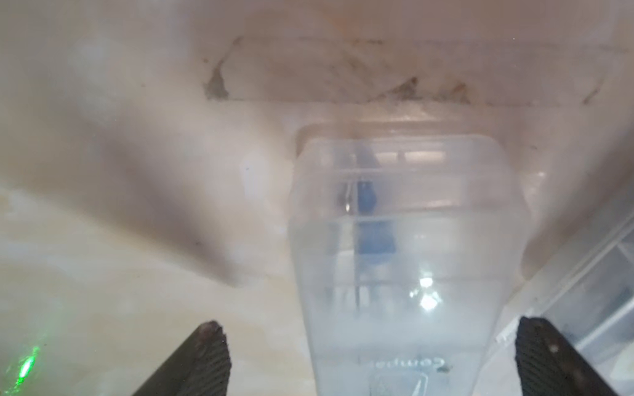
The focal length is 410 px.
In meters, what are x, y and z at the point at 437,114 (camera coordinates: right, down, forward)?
(0.021, -0.014, 0.070)

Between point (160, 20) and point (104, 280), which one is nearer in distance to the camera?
point (160, 20)

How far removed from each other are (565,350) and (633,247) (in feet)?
0.078

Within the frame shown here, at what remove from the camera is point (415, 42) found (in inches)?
2.37

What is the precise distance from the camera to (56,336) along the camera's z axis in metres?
0.132

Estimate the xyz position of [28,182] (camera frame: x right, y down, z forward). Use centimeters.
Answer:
(-5.5, -0.4, 8.8)

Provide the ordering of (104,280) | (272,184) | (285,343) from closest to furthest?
(272,184), (104,280), (285,343)

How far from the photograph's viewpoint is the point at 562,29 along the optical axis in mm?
57

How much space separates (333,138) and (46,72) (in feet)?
0.155

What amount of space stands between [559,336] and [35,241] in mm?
115

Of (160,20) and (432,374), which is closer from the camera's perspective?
(160,20)

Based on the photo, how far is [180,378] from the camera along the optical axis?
0.288ft

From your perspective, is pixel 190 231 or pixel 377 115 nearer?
pixel 377 115

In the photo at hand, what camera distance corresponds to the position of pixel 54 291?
116 millimetres

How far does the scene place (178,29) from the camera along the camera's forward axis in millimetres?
62

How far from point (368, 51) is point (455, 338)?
2.32 inches

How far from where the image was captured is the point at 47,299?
118 mm

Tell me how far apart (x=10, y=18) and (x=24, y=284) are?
7.1 cm

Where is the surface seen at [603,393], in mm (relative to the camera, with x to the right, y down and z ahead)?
(51, 32, 74)

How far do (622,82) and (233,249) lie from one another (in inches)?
3.34

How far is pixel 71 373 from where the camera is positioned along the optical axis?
0.490 feet

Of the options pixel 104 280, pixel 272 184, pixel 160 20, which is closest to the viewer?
pixel 160 20

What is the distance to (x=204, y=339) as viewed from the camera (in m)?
0.098
